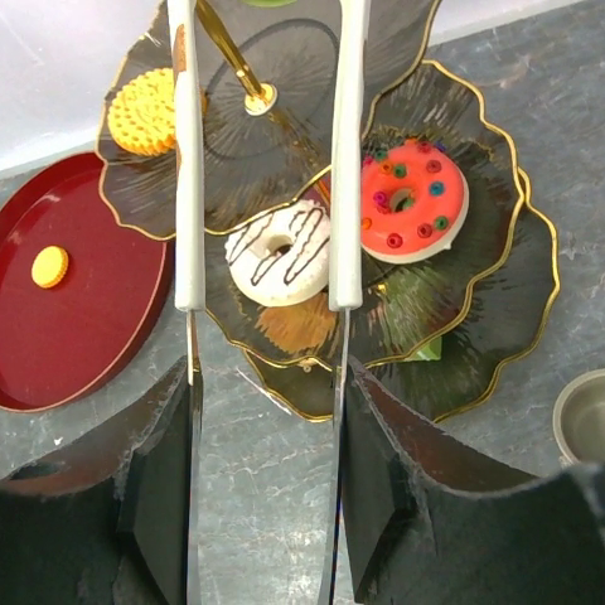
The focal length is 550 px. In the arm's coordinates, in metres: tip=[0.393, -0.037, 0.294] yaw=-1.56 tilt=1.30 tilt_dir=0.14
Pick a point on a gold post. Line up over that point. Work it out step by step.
Gold post: pixel (260, 97)
Where the gripper would land: (436, 465)
Error right in the picture ≈ -0.022 m
Error up in the picture ≈ 0.132 m
Picture right, in the arm's axes = (cos(yaw), sin(yaw)) = (cos(-1.56), sin(-1.56)) = (0.011, -1.000)
Picture up, in the arm's axes = (-sin(yaw), cos(yaw)) = (1.000, 0.011)
Move = error right * picture right + error up * picture up = -0.022 * (0.011, -1.000) + 0.132 * (1.000, 0.011) = (0.132, 0.023) m
New position = tip + move = (0.393, -0.037) + (0.132, 0.023) = (0.525, -0.014) m
Distance to move = sqrt(0.132^2 + 0.023^2) = 0.134 m
Lined up to begin with (within 0.02 m)? 0.134 >= 0.02, so no
